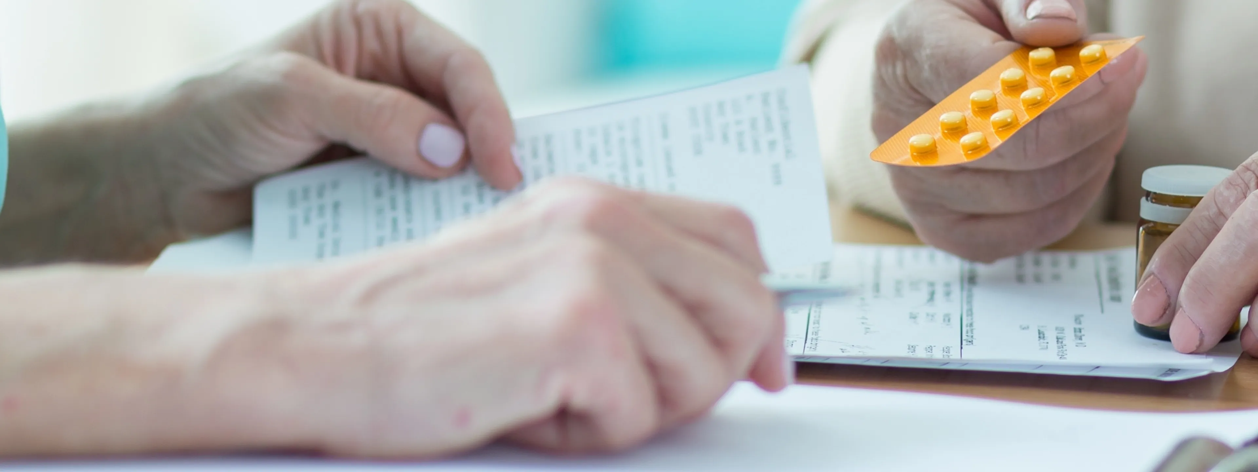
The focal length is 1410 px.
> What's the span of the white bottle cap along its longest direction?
around 2.8cm
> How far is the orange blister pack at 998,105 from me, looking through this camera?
around 42.7cm
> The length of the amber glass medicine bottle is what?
around 5.3cm
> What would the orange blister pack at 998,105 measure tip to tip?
around 8.9cm
